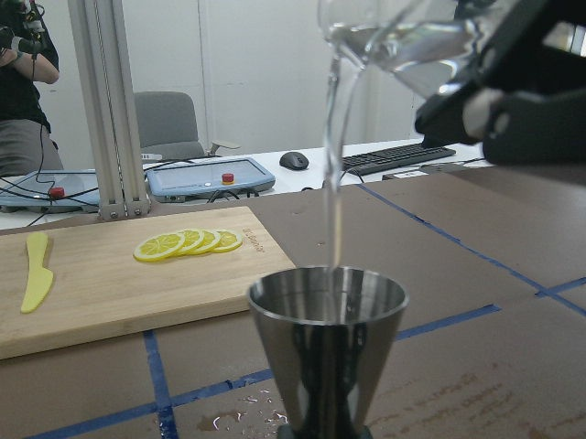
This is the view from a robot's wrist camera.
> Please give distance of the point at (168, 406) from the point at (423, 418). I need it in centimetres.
18 cm
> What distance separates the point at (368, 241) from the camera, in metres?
0.56 m
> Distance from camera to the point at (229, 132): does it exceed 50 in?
Yes
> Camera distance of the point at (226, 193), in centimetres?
100 cm
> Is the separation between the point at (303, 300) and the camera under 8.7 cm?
No
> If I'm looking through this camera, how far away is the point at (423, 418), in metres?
0.30 m
